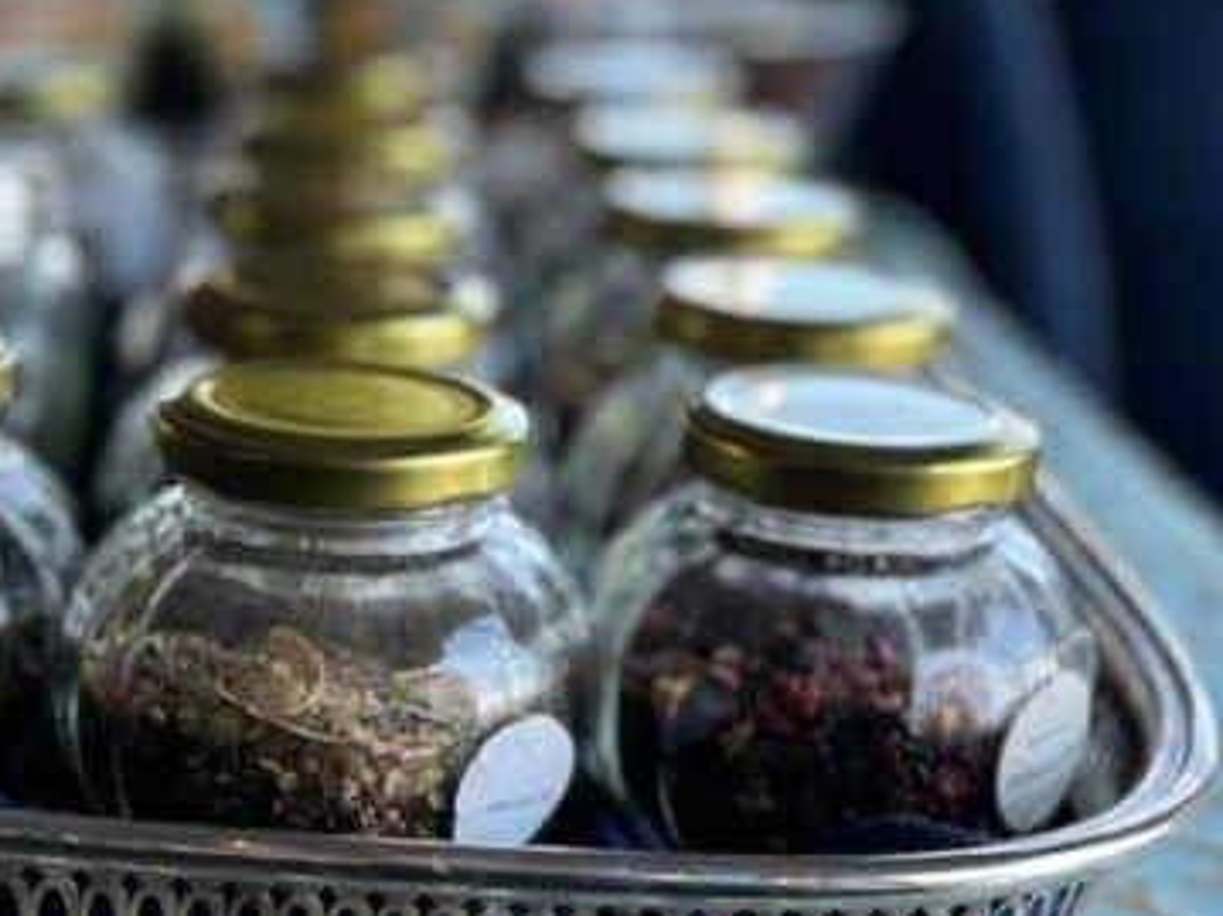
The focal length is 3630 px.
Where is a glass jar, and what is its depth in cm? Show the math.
Position in the image: (328, 618)
Edges: (69, 638), (577, 597)
Size in pixels = sqrt((577 - 69)^2 + (638 - 597)^2) = 510 px
Physical size ≈ 8.0 cm
Distance = focal length * physical size / size in pixels = 3630 * 8.0 / 510 = 56.9 cm
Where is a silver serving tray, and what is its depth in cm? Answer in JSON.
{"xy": [236, 883], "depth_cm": 54.7}
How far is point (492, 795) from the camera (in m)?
0.572
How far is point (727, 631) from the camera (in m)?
0.598
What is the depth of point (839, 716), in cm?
58.9
